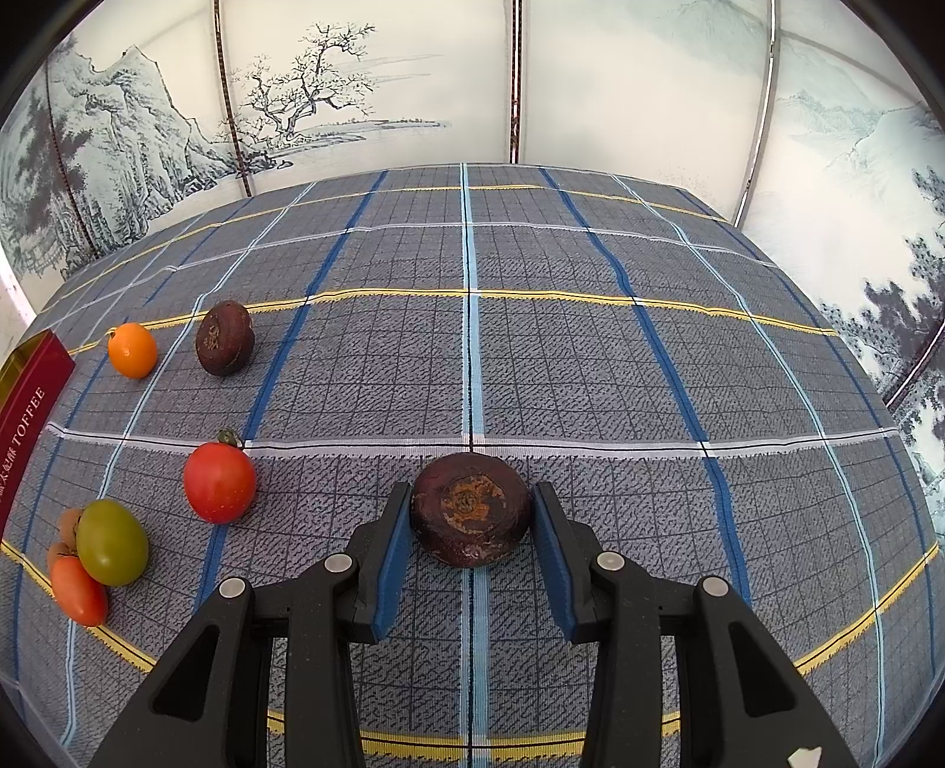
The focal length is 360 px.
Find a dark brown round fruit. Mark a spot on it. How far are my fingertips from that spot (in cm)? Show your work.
Where the fingertips would meet: at (473, 501), depth: about 12.9 cm
Dark brown round fruit: at (471, 505), depth: about 10.5 cm
Ahead = object depth - fingertip depth = 10.5 - 12.9 = -2.4 cm
Right of the fingertips: about -0.1 cm
Down from the fingertips: about -0.6 cm
Straight-line distance = sqrt(ahead^2 + right^2 + down^2) = sqrt((-2.4)^2 + (-0.1)^2 + (-0.6)^2) = 2.5 cm
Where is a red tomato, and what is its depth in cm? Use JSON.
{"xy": [218, 470], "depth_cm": 10.7}
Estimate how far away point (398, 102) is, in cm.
42.1
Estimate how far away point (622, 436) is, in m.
0.145
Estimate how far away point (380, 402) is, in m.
0.158
